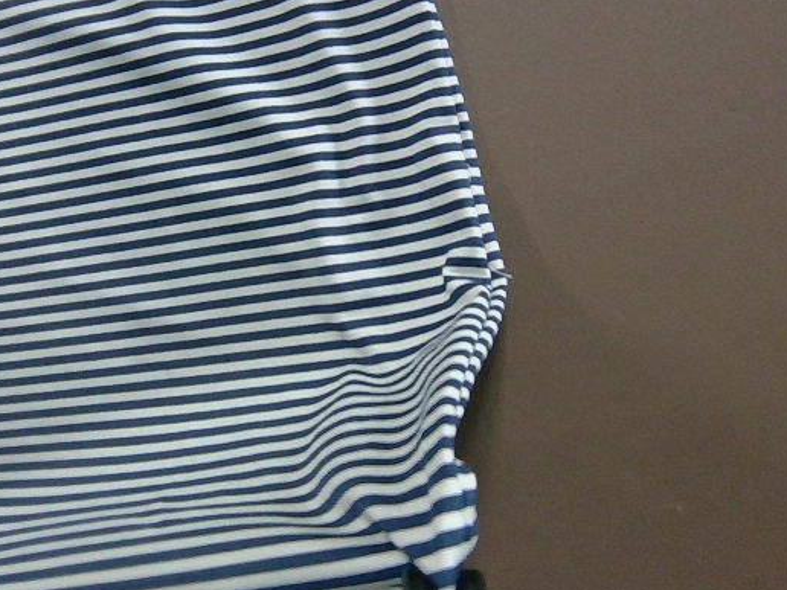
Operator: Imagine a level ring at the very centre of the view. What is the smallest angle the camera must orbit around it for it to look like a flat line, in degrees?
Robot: 80 deg.
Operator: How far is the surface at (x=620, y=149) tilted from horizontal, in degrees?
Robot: 0 deg.
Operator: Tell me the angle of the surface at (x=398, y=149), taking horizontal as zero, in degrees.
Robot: 9 deg.
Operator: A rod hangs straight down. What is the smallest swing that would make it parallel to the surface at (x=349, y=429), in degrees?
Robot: 33 deg.
